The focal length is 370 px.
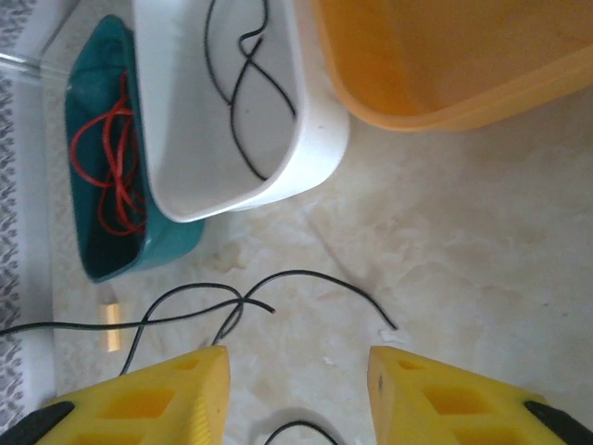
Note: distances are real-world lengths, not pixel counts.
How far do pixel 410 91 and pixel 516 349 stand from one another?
149 mm

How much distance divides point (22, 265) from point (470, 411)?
832 mm

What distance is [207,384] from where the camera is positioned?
7.2cm

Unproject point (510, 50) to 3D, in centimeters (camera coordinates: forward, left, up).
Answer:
(17.9, -10.6, 8.7)

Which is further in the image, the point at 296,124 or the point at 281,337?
the point at 281,337

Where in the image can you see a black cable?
[238,83]

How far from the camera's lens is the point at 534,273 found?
0.577ft

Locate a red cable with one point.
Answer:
[111, 167]

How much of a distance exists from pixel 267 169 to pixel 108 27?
221mm

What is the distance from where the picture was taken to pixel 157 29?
31.1 centimetres

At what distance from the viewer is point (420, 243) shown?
21.3 cm

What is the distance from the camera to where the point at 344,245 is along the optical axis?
24.7 cm

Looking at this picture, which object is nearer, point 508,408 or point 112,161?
point 508,408

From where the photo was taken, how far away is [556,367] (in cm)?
17.0

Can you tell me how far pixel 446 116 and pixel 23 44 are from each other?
2.743ft

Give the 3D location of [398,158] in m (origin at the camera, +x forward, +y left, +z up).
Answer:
(0.221, -0.062, 0.041)

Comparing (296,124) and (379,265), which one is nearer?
(296,124)

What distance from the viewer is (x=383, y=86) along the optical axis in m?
0.193

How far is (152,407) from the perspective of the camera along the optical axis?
7.2 centimetres
